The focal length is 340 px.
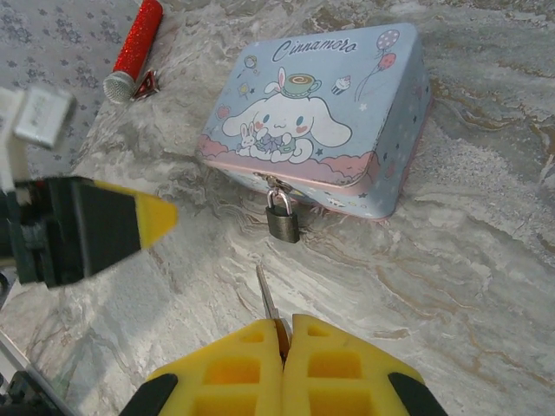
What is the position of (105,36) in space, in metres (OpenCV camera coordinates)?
(-0.368, -0.365, 0.713)

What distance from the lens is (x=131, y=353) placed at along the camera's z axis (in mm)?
368

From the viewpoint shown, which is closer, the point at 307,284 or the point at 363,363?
the point at 363,363

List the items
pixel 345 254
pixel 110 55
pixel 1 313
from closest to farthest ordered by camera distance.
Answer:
pixel 345 254 < pixel 1 313 < pixel 110 55

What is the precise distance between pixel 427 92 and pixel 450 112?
0.027 meters

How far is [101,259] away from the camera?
20.3 cm

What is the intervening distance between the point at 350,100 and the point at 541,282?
165 mm

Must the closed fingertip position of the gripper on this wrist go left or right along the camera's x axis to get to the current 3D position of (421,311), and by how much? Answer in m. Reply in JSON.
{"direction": "right", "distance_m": 0.097}

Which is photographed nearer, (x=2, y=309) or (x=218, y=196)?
(x=218, y=196)

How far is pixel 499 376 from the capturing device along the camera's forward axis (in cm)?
19.7

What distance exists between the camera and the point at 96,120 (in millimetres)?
657

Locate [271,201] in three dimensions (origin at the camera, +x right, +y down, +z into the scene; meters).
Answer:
(-0.006, -0.006, 0.305)

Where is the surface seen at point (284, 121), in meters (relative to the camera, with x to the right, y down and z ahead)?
(0.005, -0.068, 0.264)

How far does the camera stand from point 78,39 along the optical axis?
2.208ft

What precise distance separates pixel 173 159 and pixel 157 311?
8.00 inches

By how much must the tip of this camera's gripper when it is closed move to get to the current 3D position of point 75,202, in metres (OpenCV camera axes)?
(-0.119, -0.039, 0.102)

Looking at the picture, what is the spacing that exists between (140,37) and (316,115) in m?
0.520

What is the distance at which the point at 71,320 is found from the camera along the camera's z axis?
1.488 feet

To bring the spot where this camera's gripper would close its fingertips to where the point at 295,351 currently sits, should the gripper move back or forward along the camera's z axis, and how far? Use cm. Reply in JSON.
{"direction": "back", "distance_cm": 2.1}

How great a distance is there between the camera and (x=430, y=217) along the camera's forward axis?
0.251 meters

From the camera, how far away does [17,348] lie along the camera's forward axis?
1.646 ft

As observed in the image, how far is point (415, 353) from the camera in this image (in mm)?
224

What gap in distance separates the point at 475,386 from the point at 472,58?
0.249 metres

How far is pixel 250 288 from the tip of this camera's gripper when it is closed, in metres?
0.228

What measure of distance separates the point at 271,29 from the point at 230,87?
0.182 meters

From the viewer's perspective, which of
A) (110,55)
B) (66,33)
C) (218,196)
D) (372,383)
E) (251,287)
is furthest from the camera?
(110,55)
